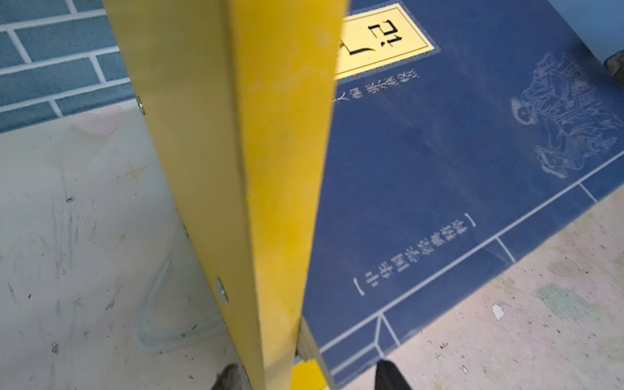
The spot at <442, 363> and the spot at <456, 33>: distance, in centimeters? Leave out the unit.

22.3

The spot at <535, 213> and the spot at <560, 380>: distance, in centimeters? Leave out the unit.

22.2

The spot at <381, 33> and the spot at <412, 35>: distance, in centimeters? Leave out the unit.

1.5

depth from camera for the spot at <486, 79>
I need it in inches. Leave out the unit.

5.8

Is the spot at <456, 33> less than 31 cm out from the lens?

yes

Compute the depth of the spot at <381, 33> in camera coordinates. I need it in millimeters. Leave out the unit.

151

